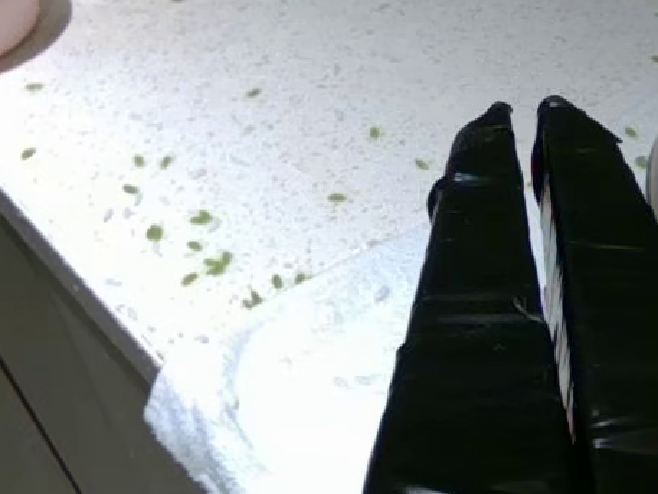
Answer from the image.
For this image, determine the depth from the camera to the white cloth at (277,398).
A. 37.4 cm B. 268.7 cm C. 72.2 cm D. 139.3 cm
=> A.
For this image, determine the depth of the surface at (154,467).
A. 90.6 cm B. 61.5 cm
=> A.
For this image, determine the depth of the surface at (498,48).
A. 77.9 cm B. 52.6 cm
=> B.
